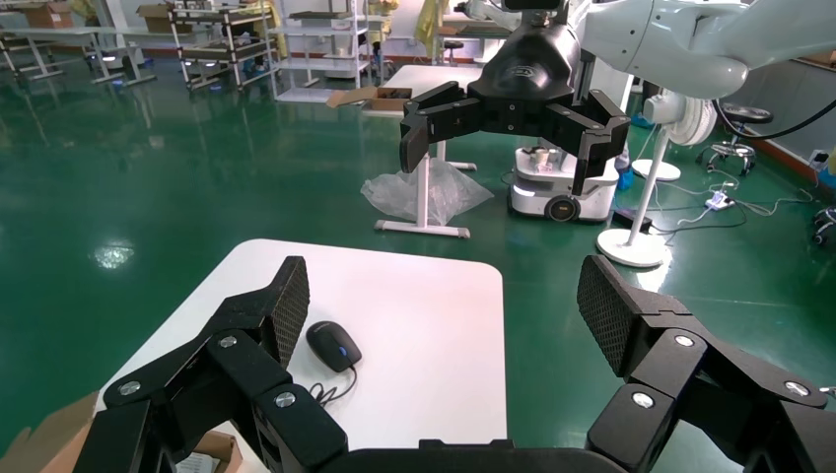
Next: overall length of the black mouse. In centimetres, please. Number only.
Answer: 7.9
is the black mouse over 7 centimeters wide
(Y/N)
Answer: N
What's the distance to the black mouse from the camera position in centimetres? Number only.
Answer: 61.1
